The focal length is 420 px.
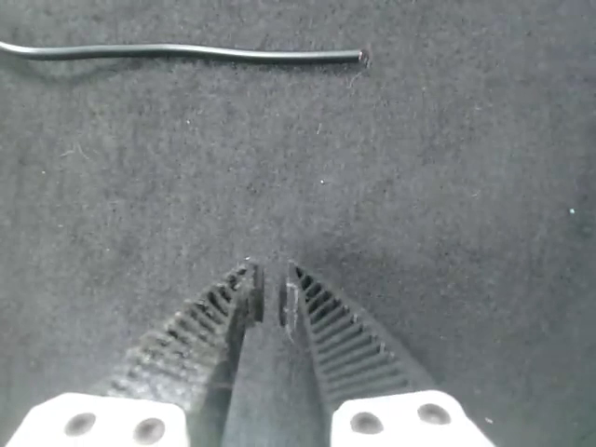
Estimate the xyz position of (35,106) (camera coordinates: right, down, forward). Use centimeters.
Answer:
(-9.2, -4.0, 15.2)

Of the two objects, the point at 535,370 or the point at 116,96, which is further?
the point at 116,96

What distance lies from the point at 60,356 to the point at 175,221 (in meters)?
0.060

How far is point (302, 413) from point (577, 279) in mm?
93

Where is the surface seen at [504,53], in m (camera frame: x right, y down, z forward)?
(0.067, -0.052, 0.134)

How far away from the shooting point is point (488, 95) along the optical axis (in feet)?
0.439

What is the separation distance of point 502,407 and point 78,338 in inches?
5.37

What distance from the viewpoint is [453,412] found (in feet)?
0.246

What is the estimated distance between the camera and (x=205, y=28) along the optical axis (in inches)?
5.77

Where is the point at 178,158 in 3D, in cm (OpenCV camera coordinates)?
(-3.9, -2.0, 14.4)

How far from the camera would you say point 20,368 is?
0.145m

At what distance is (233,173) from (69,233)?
6.1 cm

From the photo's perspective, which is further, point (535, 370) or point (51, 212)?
point (51, 212)

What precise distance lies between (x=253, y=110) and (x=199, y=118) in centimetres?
1.9

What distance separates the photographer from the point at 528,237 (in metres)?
0.129

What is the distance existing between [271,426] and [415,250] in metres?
0.071

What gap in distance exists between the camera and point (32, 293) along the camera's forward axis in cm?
14.7

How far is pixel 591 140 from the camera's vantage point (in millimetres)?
129

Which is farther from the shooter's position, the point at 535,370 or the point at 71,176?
the point at 71,176

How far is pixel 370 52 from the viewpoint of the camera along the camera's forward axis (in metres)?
0.139

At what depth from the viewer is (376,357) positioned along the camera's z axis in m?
0.090
